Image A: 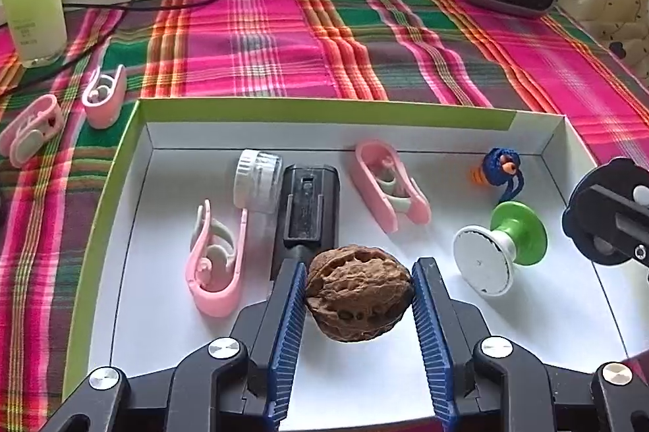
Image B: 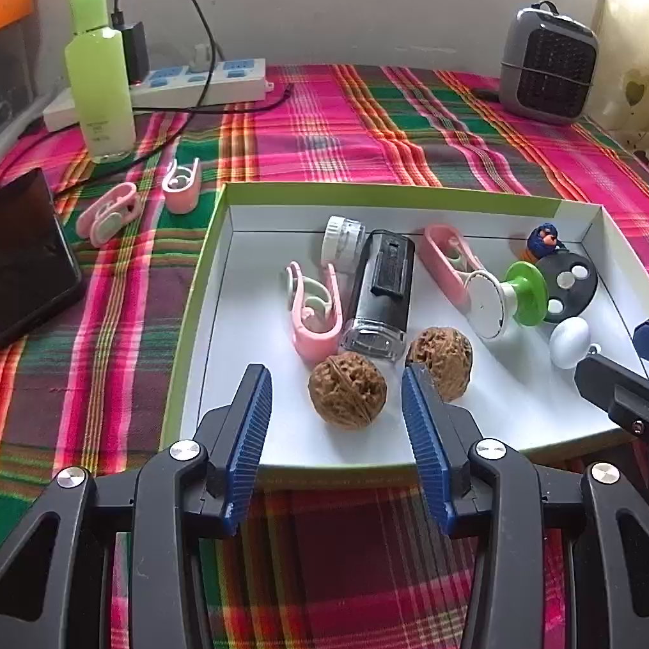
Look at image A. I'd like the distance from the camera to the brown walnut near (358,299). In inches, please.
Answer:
4.0
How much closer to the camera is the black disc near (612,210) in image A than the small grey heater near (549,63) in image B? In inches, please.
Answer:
8.4
